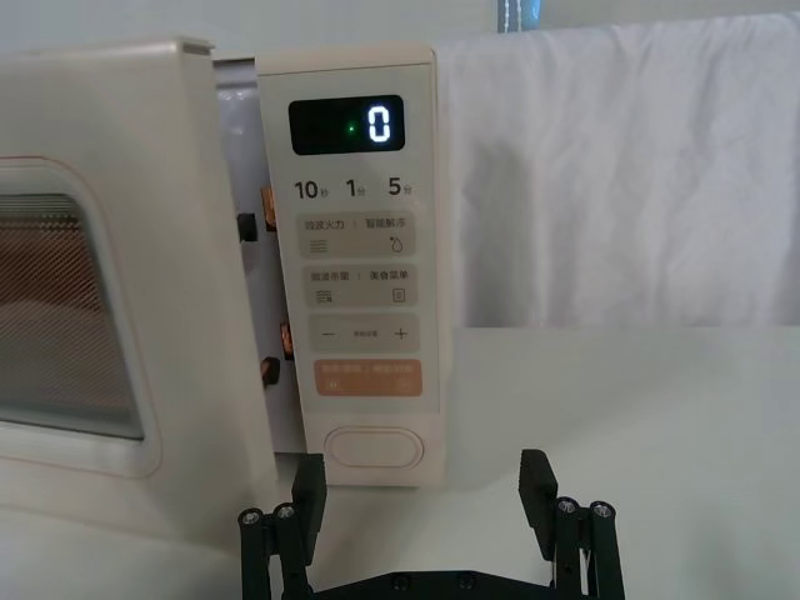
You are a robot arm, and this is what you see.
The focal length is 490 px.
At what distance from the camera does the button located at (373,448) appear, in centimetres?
Close to 28.6 cm.
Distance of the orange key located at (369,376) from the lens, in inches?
10.6 in, roughly.
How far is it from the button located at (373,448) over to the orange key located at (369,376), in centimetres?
Estimated: 4.8 cm.
